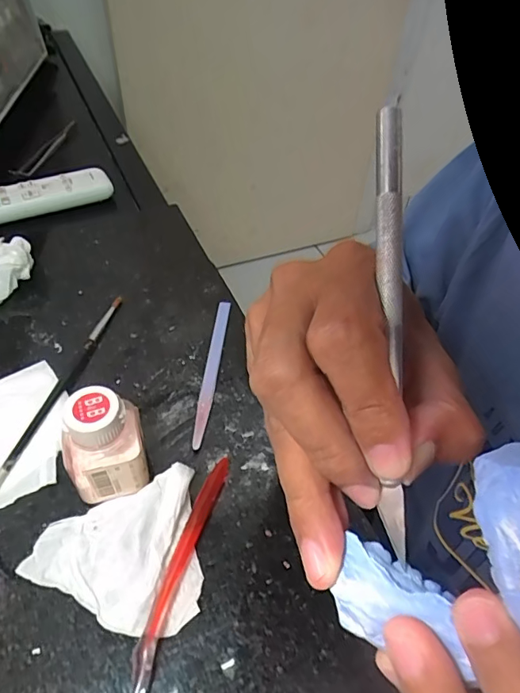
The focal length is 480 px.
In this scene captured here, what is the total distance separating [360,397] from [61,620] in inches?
8.48

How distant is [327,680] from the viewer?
0.24m

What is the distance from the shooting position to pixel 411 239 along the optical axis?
371 millimetres

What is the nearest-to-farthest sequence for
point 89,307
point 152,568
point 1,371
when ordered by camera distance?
point 152,568, point 1,371, point 89,307

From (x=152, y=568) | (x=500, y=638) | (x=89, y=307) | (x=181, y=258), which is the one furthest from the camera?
(x=181, y=258)

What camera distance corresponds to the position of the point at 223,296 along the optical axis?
16.28 inches

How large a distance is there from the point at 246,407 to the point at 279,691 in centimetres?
16.6

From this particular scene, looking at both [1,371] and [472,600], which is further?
[1,371]

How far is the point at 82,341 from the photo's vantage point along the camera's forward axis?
0.37 m

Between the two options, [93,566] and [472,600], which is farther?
[93,566]

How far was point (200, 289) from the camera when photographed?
0.42 metres

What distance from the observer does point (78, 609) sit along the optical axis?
0.833 ft

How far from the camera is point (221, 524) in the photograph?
0.29 meters

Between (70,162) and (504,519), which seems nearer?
(504,519)

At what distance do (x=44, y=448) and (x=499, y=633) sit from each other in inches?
10.64

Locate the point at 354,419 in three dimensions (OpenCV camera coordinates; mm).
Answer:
(27, 21, 138)

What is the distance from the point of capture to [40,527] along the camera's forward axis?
0.915 feet

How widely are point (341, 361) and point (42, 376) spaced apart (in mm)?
282

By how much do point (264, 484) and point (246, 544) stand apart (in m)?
0.04

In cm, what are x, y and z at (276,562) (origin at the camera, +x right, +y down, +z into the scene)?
(0.9, 12.3, 27.5)

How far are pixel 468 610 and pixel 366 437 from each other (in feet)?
0.16

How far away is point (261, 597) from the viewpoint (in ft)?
0.86

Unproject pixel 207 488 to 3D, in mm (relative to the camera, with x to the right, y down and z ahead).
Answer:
(-32, 85, 291)
